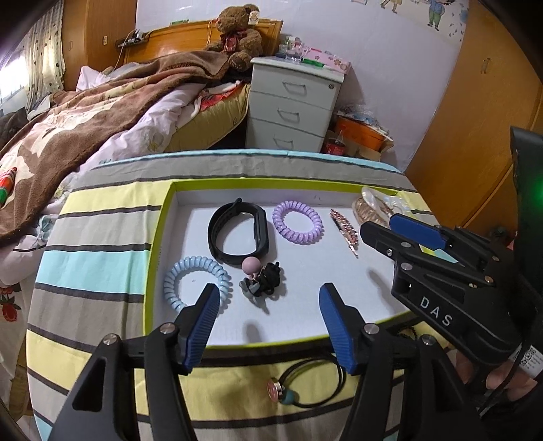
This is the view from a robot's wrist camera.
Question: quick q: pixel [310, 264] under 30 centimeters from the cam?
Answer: yep

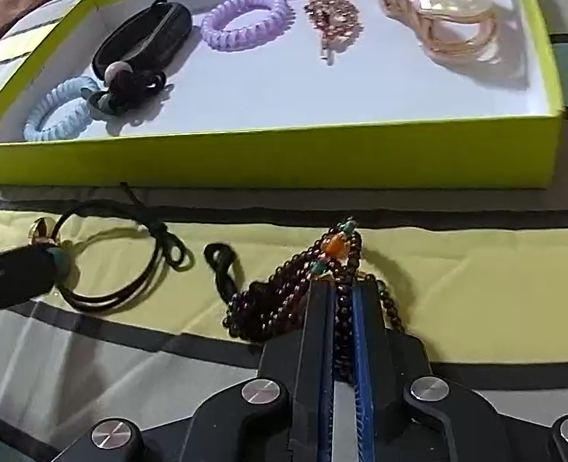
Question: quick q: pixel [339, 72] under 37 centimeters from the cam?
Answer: yep

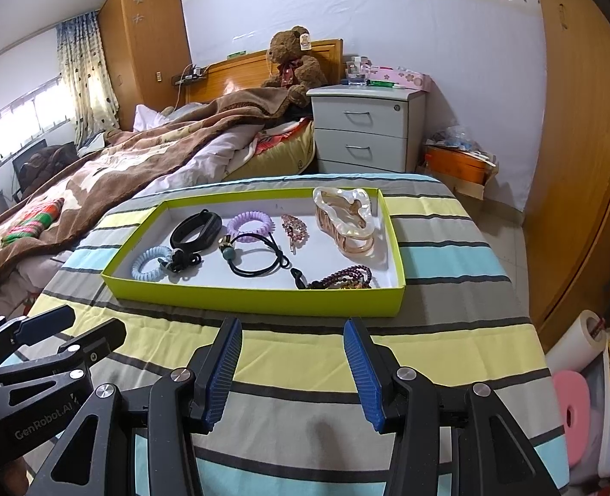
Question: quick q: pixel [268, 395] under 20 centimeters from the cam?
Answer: yep

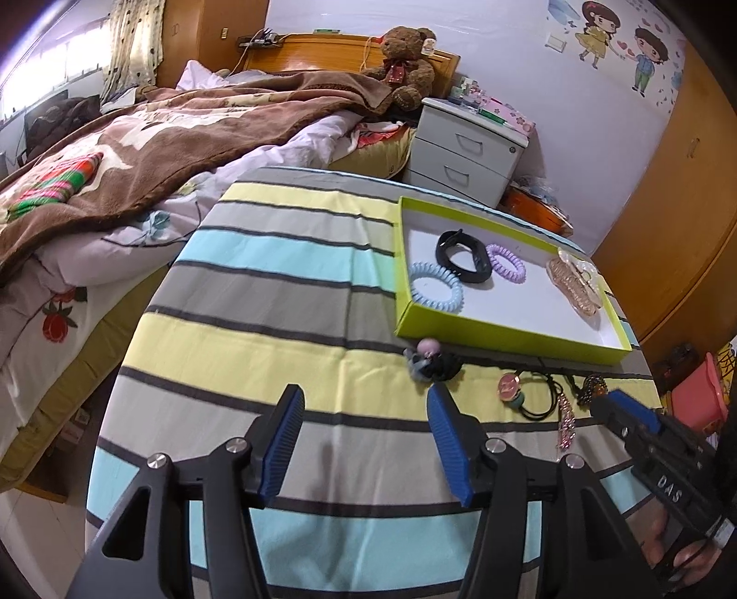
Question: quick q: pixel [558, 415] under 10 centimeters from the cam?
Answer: nope

